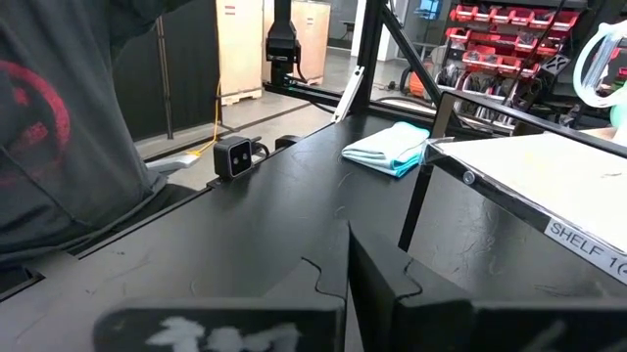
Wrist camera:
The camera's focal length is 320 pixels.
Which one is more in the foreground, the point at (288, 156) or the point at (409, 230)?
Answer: The point at (409, 230)
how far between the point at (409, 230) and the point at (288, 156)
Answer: Around 299 millimeters
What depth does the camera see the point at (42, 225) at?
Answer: Around 339 millimeters
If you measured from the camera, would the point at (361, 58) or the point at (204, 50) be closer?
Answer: The point at (361, 58)
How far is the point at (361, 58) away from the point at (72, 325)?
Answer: Around 682 millimeters
